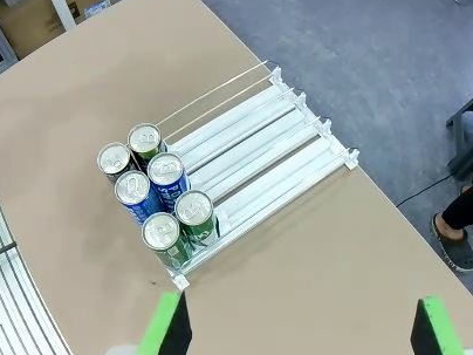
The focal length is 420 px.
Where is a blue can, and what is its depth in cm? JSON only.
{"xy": [166, 170], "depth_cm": 57.3}
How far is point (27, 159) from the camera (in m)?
0.71
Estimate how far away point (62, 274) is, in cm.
63.7
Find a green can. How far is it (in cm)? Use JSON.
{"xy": [194, 211], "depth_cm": 55.4}
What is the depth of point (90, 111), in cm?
76.4
